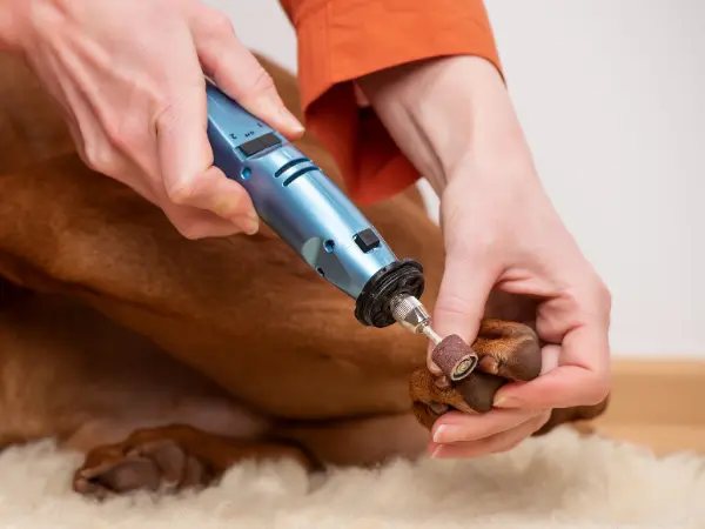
Distance (the nail grinder at (323, 225), the surface at (257, 195)): 3 centimeters
Distance (the surface at (407, 305), the surface at (299, 222)): 5 centimeters
the nail grinder at (323, 225) depth from viewpoint: 46 centimeters
nearer the camera, the surface at (53, 392) or the surface at (407, 305): the surface at (407, 305)
